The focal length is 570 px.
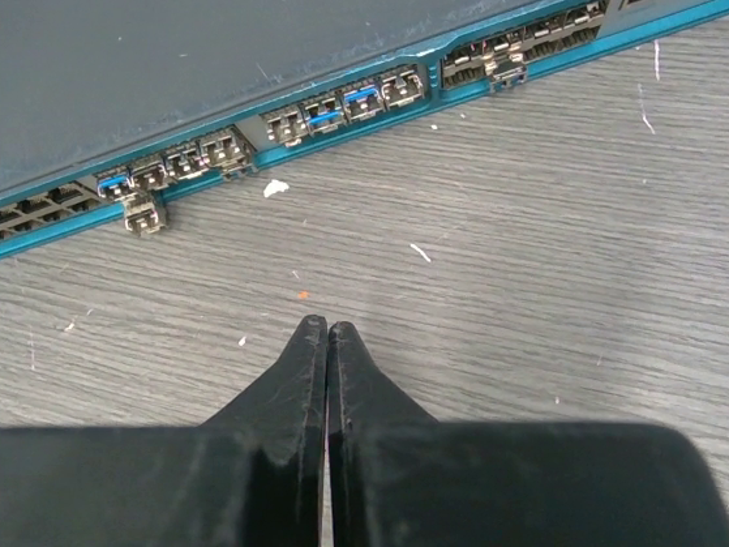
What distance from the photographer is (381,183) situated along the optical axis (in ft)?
0.726

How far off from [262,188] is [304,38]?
0.063 meters

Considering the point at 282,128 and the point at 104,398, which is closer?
the point at 282,128

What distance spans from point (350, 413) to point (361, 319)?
12.8cm

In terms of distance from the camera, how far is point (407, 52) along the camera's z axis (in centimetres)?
18.4

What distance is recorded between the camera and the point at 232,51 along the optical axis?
19.6cm

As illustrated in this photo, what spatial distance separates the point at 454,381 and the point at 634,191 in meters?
0.094

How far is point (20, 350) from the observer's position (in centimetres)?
23.3

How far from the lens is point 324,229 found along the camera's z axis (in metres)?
0.222

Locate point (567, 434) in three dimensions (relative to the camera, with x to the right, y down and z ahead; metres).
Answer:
(0.013, 0.010, 0.036)

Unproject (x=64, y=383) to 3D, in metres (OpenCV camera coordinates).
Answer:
(-0.124, 0.045, 0.227)

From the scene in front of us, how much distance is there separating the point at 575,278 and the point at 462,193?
0.051 m

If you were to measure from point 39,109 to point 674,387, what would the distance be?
9.70 inches

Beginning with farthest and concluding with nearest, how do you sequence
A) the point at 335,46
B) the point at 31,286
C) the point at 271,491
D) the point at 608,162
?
1. the point at 31,286
2. the point at 608,162
3. the point at 335,46
4. the point at 271,491

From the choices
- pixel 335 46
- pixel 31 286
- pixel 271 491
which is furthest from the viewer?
pixel 31 286

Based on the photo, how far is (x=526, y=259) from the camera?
20.7cm

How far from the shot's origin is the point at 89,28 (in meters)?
0.209

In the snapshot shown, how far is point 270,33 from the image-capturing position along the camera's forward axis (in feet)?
0.640

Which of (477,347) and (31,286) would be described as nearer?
(477,347)

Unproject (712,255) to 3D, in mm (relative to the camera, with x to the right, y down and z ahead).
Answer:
(119, -6, 197)

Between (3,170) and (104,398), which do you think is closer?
(3,170)

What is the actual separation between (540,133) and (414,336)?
0.295ft

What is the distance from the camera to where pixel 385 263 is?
0.215 m
